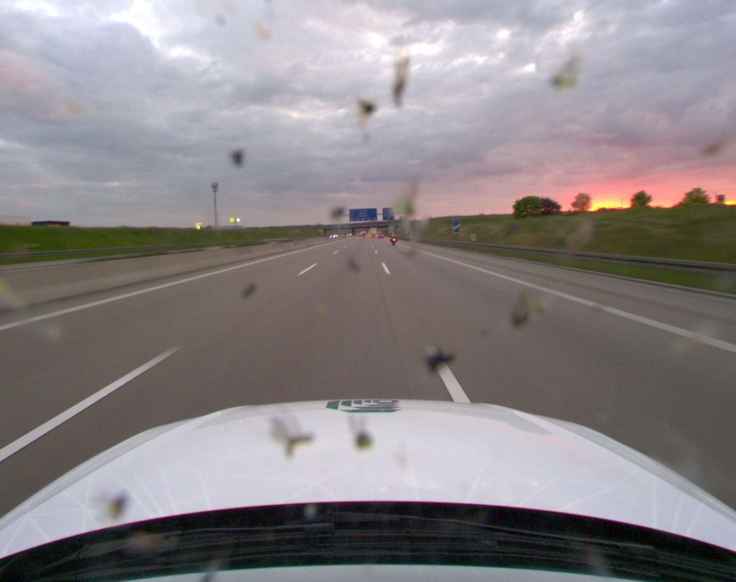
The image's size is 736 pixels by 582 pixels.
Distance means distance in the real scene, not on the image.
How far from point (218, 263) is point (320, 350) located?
17.9m

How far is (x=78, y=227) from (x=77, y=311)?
51.5m

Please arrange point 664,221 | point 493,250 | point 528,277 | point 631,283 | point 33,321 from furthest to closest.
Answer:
1. point 493,250
2. point 664,221
3. point 528,277
4. point 631,283
5. point 33,321

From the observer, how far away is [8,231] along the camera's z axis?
1519 inches

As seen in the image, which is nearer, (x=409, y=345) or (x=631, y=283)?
(x=409, y=345)

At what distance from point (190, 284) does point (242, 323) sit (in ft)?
23.0

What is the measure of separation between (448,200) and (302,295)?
37345 millimetres

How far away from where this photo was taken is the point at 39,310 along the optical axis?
9.26 meters

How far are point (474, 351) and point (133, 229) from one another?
65213 mm

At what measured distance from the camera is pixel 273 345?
6198mm

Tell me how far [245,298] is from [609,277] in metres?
11.3

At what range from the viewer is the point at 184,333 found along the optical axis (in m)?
7.03

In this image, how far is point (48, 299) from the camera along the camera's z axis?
10.3m

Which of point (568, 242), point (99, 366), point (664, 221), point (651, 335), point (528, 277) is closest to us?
point (99, 366)

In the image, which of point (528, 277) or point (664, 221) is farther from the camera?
point (664, 221)

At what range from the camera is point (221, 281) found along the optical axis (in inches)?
588

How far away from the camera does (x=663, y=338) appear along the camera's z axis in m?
6.44

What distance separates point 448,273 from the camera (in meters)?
16.5

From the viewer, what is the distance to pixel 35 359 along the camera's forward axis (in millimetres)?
5671

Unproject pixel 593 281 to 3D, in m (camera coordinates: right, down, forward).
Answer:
(6.70, -0.33, 13.57)

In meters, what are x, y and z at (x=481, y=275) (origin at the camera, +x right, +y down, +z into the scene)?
(3.94, -0.57, 15.70)

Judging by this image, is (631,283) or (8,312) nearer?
(8,312)

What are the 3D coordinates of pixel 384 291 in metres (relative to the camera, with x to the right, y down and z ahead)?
(0.41, -0.02, 11.77)
